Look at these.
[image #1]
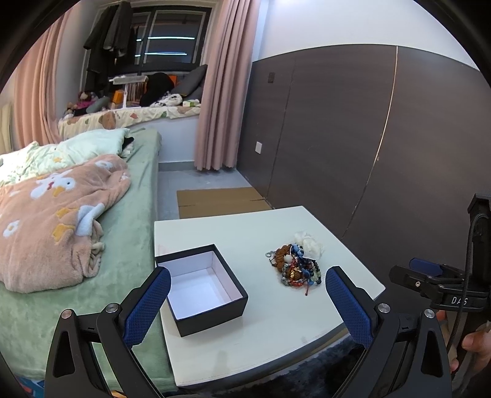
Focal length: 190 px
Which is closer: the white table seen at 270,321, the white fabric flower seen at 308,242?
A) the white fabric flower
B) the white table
B
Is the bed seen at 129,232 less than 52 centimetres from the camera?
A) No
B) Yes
B
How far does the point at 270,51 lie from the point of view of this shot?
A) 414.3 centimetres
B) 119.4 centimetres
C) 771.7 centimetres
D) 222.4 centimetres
B
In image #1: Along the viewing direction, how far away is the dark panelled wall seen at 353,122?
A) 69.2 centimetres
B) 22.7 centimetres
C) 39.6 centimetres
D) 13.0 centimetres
A
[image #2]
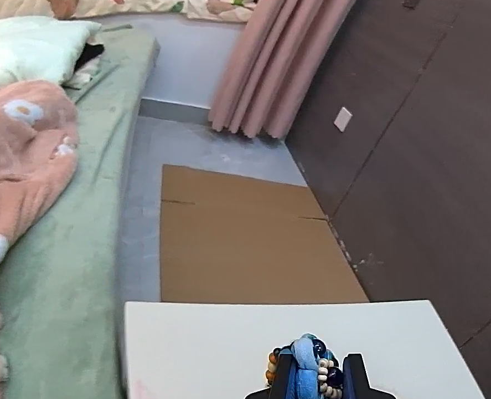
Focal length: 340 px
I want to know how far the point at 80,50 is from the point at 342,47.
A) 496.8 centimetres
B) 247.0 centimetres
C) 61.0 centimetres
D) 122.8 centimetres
D
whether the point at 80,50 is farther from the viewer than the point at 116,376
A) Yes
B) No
A
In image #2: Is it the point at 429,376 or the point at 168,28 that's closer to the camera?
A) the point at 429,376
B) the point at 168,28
A
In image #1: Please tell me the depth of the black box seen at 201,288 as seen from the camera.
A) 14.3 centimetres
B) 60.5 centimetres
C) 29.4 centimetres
C
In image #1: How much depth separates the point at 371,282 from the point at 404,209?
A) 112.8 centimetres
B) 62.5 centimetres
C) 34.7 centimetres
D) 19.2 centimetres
D
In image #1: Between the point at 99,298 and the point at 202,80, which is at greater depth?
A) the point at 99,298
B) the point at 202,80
B
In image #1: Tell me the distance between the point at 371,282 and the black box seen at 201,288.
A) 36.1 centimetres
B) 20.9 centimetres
A
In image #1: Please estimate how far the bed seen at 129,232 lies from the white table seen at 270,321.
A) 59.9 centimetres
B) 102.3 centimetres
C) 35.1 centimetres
C
